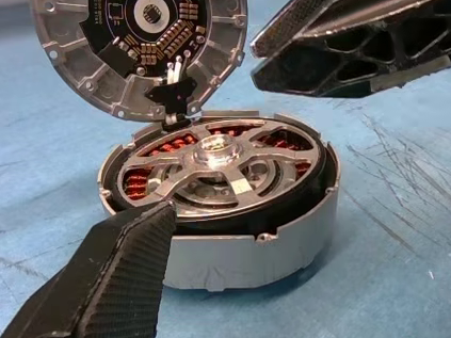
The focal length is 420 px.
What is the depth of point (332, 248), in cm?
17.9
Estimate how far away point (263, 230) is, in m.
0.145
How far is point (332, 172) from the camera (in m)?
0.164
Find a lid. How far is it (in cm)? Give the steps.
Location: (138, 2)
Opposite edges: (35, 21), (246, 21)
Span in the image = 246 - 35 = 211 px
Physical span ≈ 9.0 cm
Distance = focal length · physical span / span in the image = 420 · 9.0 / 211 = 17.9 cm
